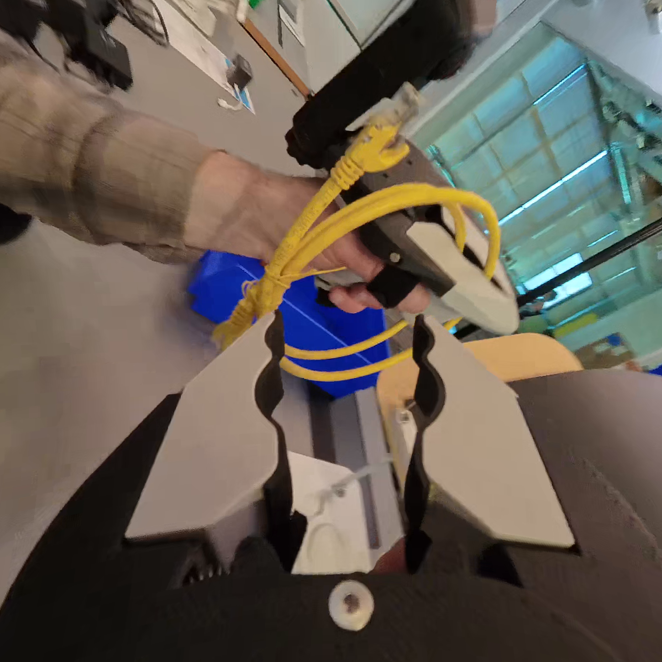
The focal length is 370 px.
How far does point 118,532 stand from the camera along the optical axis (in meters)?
0.062

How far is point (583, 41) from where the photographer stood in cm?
357.9

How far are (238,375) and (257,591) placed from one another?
2.22 inches

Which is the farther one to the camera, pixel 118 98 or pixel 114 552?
pixel 118 98

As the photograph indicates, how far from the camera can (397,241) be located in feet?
0.654

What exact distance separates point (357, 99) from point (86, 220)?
0.208 meters

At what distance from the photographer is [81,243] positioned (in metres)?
0.395

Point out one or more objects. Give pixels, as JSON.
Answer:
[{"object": "cable", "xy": [374, 205]}]

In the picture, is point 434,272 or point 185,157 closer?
point 434,272

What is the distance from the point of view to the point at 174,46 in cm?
93.4

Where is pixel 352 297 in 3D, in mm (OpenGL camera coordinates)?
(17, 24, -272)

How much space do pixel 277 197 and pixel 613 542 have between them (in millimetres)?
243

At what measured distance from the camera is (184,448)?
78 mm

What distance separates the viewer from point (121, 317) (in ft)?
1.257

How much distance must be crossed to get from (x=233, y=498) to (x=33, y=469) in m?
0.285

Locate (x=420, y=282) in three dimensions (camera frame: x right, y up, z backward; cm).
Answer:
(5.4, 2.9, -21.8)

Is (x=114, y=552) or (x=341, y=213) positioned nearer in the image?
(x=114, y=552)

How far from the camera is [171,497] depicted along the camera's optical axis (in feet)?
0.222
